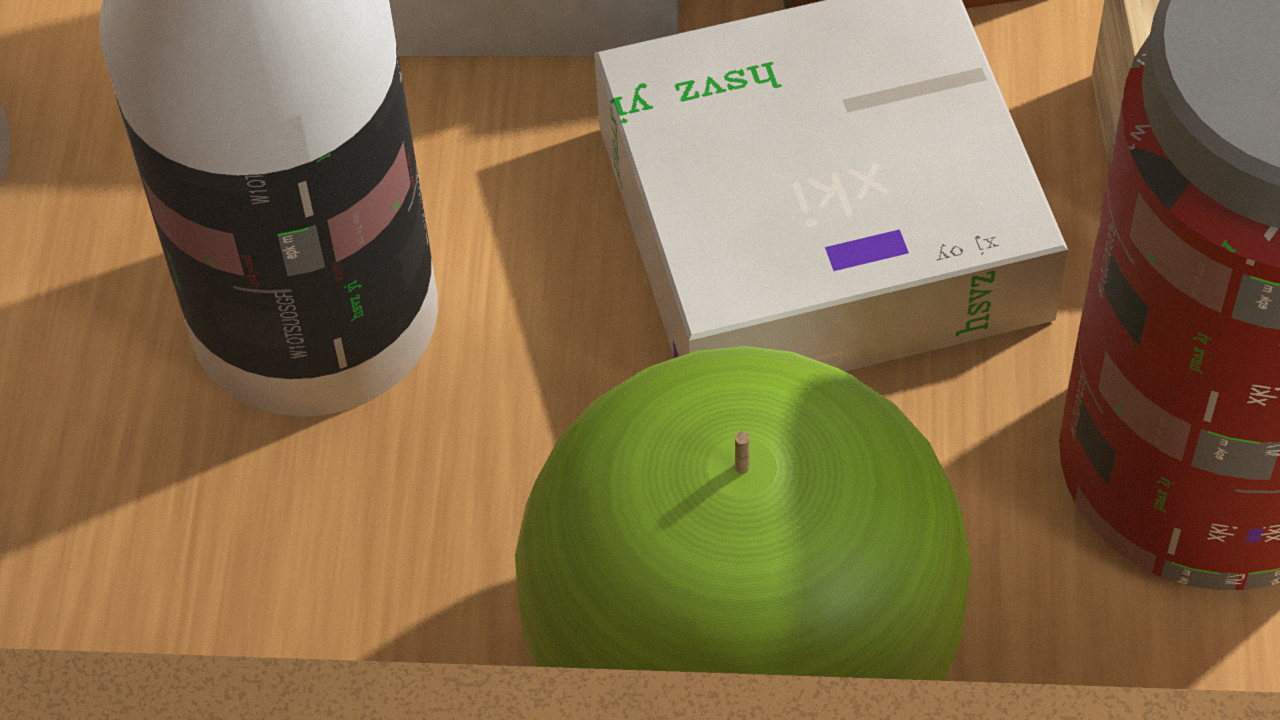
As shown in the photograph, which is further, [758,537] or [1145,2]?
[1145,2]

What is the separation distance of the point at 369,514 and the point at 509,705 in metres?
0.161

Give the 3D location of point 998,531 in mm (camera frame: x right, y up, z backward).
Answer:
(73, -35, -567)

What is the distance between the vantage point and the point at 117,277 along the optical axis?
60.7cm

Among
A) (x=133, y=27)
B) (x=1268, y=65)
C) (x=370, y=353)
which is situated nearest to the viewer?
(x=1268, y=65)

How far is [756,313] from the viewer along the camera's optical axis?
56.4cm

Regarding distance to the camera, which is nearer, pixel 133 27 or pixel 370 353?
pixel 133 27

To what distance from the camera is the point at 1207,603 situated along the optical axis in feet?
1.828

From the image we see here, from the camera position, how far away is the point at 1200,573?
54.8 cm

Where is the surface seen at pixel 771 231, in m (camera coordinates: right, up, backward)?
(0.027, 0.026, -0.574)

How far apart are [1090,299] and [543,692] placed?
0.154m

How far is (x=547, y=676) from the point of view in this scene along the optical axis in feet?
1.378

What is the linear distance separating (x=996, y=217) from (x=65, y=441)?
0.654 feet

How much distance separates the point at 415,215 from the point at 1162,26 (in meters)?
0.168

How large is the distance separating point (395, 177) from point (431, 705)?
152 millimetres

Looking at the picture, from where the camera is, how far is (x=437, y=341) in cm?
59.6

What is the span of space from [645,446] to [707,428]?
1.1 centimetres

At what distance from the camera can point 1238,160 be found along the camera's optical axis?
447mm

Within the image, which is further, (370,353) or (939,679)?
(370,353)

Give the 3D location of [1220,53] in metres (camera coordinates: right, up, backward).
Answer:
(0.095, 0.050, -0.457)

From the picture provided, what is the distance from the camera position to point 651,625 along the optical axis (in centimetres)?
48.3

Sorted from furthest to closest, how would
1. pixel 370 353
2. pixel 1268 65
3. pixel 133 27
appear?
1. pixel 370 353
2. pixel 133 27
3. pixel 1268 65

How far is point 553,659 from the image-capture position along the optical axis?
1.645ft
